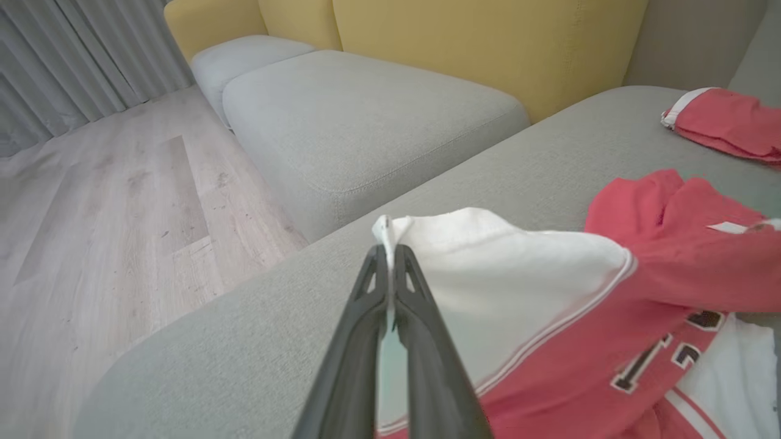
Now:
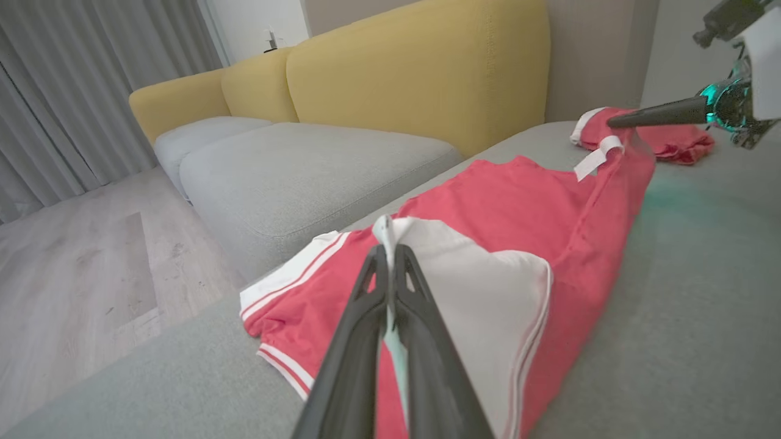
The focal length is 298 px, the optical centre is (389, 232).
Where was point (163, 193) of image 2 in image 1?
[202, 116]
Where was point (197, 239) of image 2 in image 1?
[240, 170]
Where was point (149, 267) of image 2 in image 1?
[197, 194]
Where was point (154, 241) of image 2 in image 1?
[199, 168]
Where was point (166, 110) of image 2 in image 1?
[201, 24]
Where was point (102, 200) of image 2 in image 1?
[144, 120]
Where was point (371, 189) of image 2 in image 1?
[429, 149]
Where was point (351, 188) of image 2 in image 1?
[408, 146]
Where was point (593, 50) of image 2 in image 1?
[702, 1]
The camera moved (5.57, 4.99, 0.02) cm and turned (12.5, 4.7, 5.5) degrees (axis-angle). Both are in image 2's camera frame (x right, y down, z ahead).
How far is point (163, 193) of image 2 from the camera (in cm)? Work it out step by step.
Match in image 1: (202, 116)
Lens distortion: small
Without the rotation = (202, 116) rotated by (-12.5, -4.7, -5.5) degrees = (170, 201)
Shift in y = 201 − 193 = 8 px, too small to triangulate
Depth ≈ 201.5 cm
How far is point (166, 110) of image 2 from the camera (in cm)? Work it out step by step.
Match in image 1: (201, 24)
Lens distortion: too large to triangulate
Depth ≈ 210.7 cm
